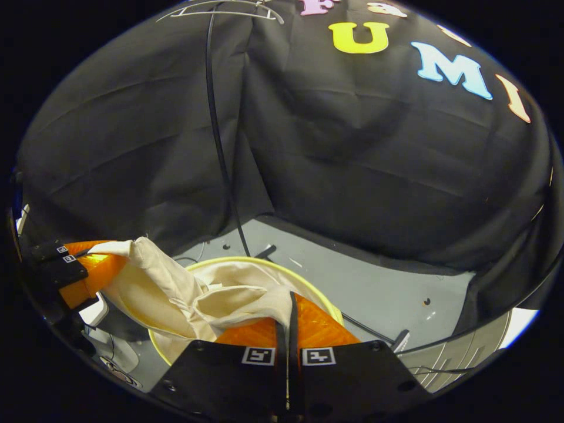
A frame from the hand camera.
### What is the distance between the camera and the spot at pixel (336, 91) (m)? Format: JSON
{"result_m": 0.611}

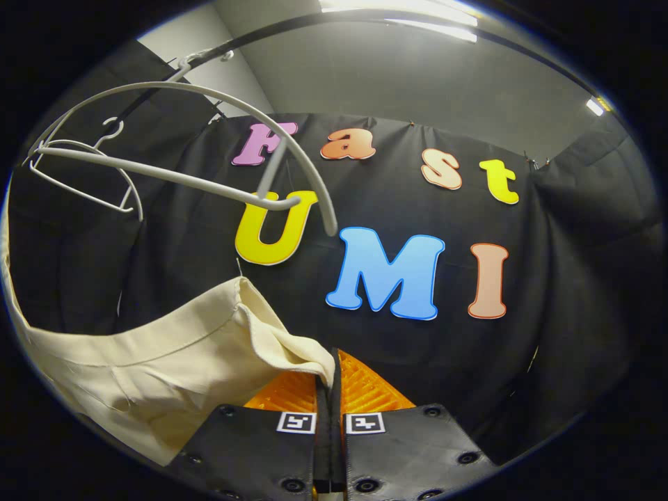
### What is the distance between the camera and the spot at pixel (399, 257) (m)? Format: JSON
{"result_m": 0.676}

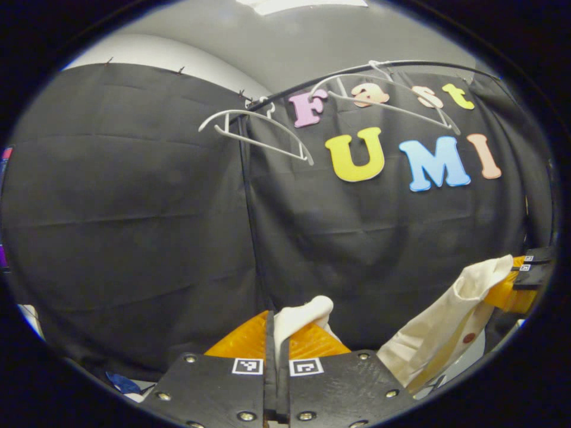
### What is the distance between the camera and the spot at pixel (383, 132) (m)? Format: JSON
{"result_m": 0.852}

